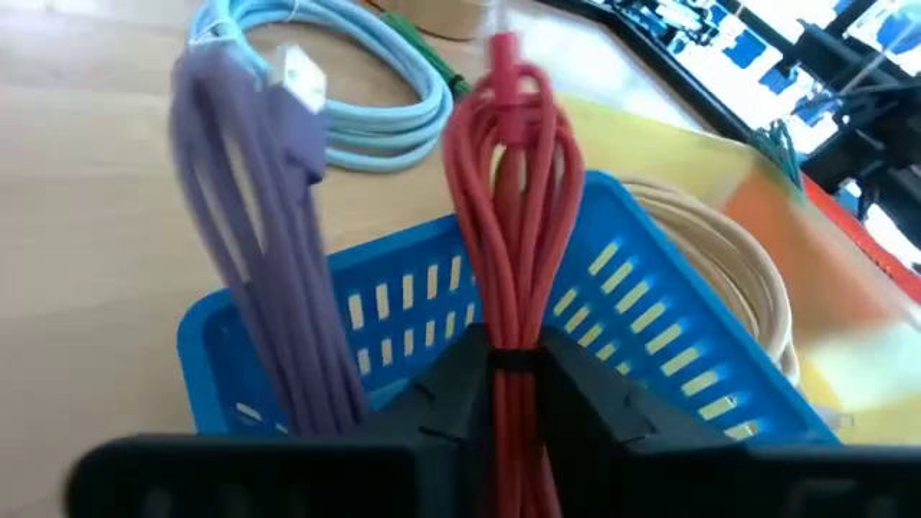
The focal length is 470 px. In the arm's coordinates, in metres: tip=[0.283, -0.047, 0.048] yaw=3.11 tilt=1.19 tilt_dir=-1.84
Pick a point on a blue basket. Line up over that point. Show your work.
Blue basket: at (633, 310)
Spot straight below the gripper: (397, 440)
Offset right in the image ≈ 0.043 m
Offset up in the image ≈ 0.024 m
Image right, in the arm's axes = (cos(yaw), sin(yaw)) = (cos(3.11), sin(3.11)) = (-1.000, 0.032)
Image up, in the arm's axes = (-sin(yaw), cos(yaw)) = (-0.032, -1.000)
Move = offset right * image right + offset up * image up = 0.043 * (-1.000, 0.032) + 0.024 * (-0.032, -1.000) = (-0.044, -0.023) m
Target = tip + move = (0.283, -0.047) + (-0.044, -0.023) = (0.239, -0.070) m
Distance to move = sqrt((-0.044)^2 + (-0.023)^2) = 0.050 m
Already lined up (within 0.02 m)? 0.050 >= 0.02, so no
